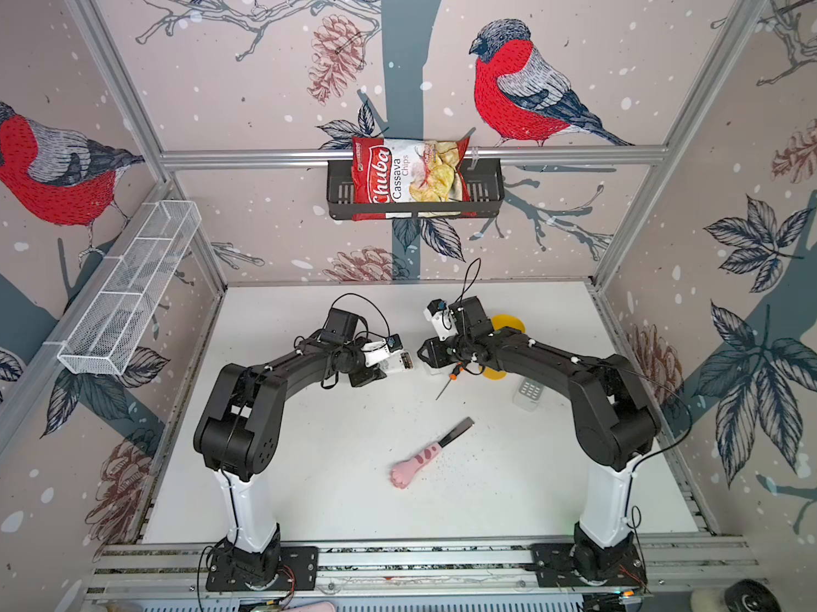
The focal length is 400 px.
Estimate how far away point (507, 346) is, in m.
0.688
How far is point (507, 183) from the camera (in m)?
1.040
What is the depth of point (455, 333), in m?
0.821
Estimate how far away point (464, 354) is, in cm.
82.2
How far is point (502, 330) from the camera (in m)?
0.751
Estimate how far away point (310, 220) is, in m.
1.111
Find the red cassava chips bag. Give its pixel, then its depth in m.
(391, 177), 0.888 m
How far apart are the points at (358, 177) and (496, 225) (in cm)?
45.2
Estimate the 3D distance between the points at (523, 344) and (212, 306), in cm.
97.8
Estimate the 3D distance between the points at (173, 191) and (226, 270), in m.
0.304
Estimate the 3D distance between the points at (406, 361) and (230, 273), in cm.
65.0
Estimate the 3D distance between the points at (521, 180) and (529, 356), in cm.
58.2
